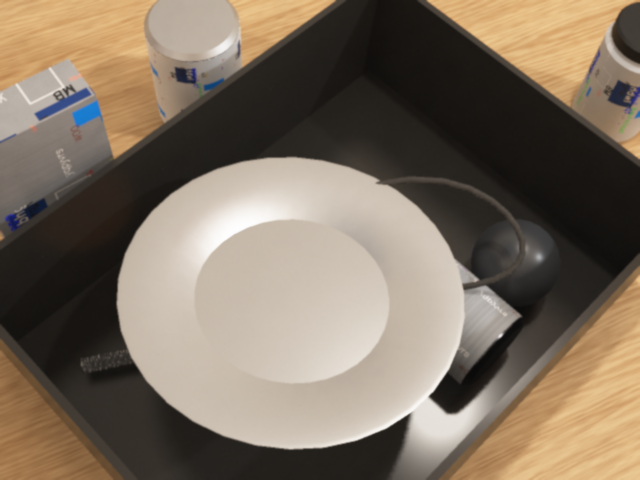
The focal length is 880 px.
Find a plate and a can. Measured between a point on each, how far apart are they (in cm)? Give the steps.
Plate: pixel (290, 303), depth ~ 58.6 cm
Can: pixel (190, 49), depth ~ 66.4 cm
Difference in the image plane ~ 20.2 cm
Depth difference = 66.4 - 58.6 = 7.8 cm
Distance = sqrt(difference in the image plane**2 + depth difference**2) = sqrt(20.2**2 + 7.8**2) = 21.7 cm
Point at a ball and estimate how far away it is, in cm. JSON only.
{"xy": [506, 251], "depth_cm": 64.4}
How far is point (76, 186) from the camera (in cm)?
59.1
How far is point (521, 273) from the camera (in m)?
0.641
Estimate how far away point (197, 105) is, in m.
0.627
